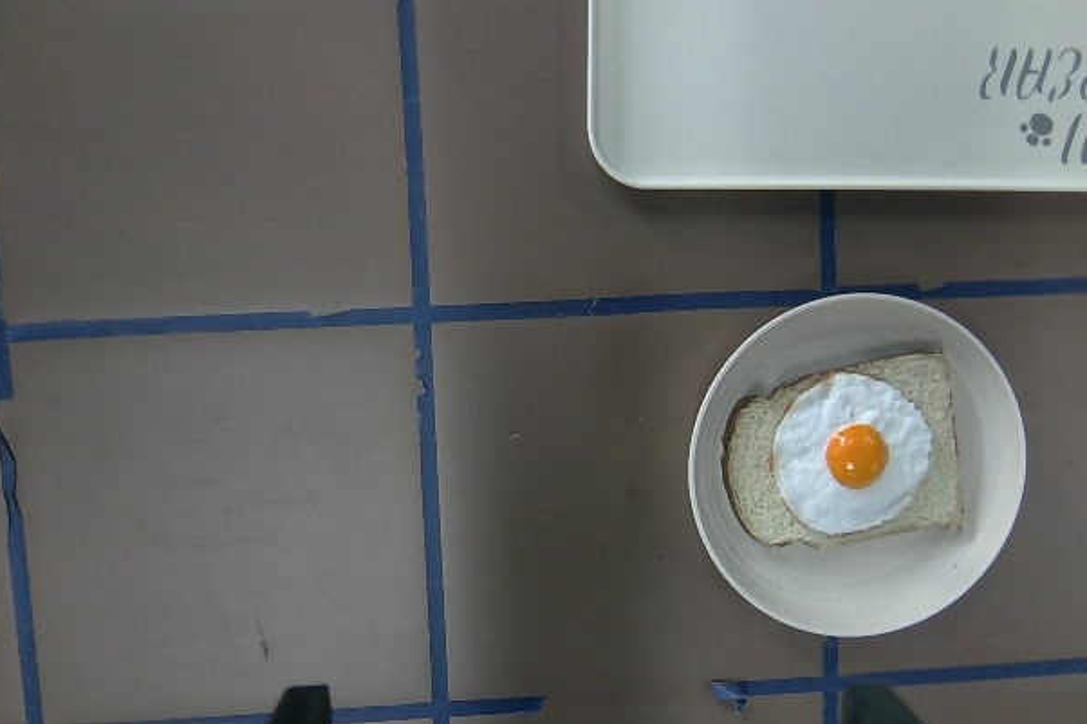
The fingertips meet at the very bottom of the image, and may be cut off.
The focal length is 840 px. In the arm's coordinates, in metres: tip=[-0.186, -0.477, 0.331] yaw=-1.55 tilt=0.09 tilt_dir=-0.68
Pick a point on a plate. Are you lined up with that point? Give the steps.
Plate: at (873, 587)
Spot straight below the gripper: (507, 477)
Offset right in the picture ≈ 0.218 m
Offset up in the picture ≈ -0.072 m
Picture right, in the arm's axes = (cos(yaw), sin(yaw)) = (cos(-1.55), sin(-1.55)) = (0.021, -1.000)
Picture up, in the arm's axes = (-sin(yaw), cos(yaw)) = (1.000, 0.021)
Move = offset right × picture right + offset up × picture up = 0.218 × (0.021, -1.000) + (-0.072) × (1.000, 0.021) = (-0.067, -0.220) m
New position = tip + move = (-0.186, -0.477) + (-0.067, -0.220) = (-0.253, -0.697) m
Length of the move = √((-0.067)² + (-0.220)²) = 0.230 m
Lined up (within 0.02 m)? 0.230 ≥ 0.02, so no
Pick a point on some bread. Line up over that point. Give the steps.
Bread: at (919, 374)
Spot straight below the gripper: (507, 477)
Offset right in the picture ≈ 0.238 m
Offset up in the picture ≈ 0.056 m
Picture right, in the arm's axes = (cos(yaw), sin(yaw)) = (cos(-1.55), sin(-1.55)) = (0.021, -1.000)
Picture up, in the arm's axes = (-sin(yaw), cos(yaw)) = (1.000, 0.021)
Move = offset right × picture right + offset up × picture up = 0.238 × (0.021, -1.000) + 0.056 × (1.000, 0.021) = (0.061, -0.237) m
New position = tip + move = (-0.186, -0.477) + (0.061, -0.237) = (-0.125, -0.714) m
Length of the move = √(0.061² + (-0.237)²) = 0.245 m
Lined up already (within 0.02 m)? 0.245 ≥ 0.02, so no
